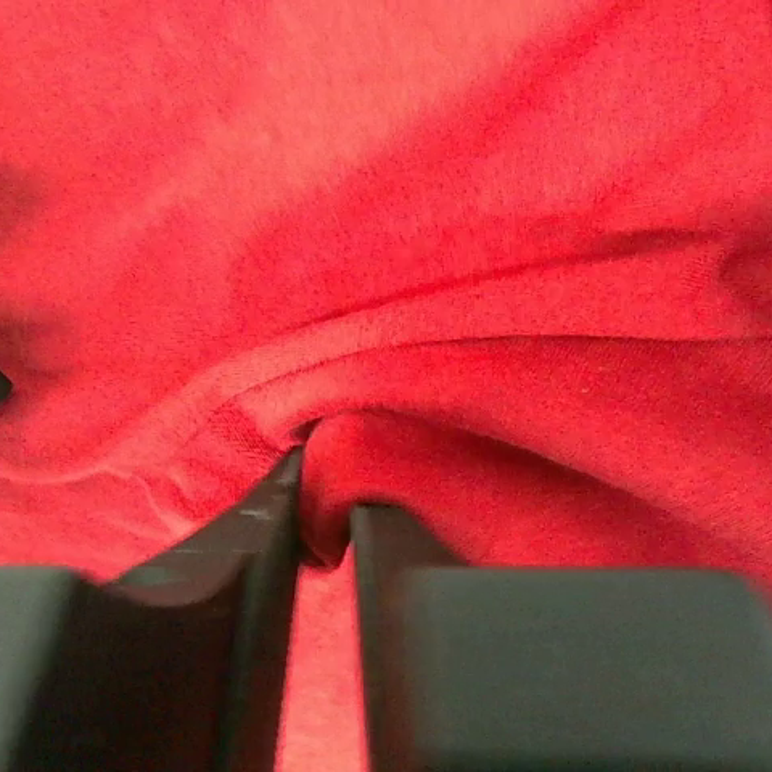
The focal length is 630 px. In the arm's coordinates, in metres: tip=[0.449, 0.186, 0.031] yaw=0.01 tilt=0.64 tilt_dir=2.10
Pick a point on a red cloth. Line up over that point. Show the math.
Red cloth: pixel (354, 459)
Going straight down, the gripper lands at: (336, 452)
Gap right in the image ≈ 0.011 m
Gap up in the image ≈ 0.009 m
Image right, in the arm's axes = (cos(yaw), sin(yaw)) = (cos(0.01), sin(0.01)) = (1.000, 0.010)
Image up, in the arm's axes = (-sin(yaw), cos(yaw)) = (-0.010, 1.000)
Move = gap right × image right + gap up × image up = 0.011 × (1.000, 0.010) + 0.009 × (-0.010, 1.000) = (0.011, 0.009) m
Target = tip + move = (0.449, 0.186) + (0.011, 0.009) = (0.460, 0.195) m
Length of the move = √(0.011² + 0.009²) = 0.014 m
Lined up before the move (within 0.02 m)? 0.014 < 0.02, so yes
